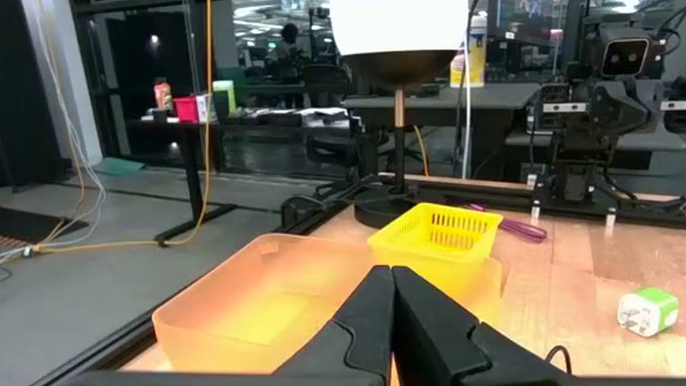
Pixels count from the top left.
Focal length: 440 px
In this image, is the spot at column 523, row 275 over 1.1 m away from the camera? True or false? False
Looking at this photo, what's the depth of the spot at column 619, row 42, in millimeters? It's roughly 506 mm from the lens.
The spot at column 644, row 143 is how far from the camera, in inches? It's 36.1 in away.
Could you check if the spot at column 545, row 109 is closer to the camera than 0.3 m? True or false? False
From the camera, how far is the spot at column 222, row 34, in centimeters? The depth is 399.7 cm.
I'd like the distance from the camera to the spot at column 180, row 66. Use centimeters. That's 415.7 cm.
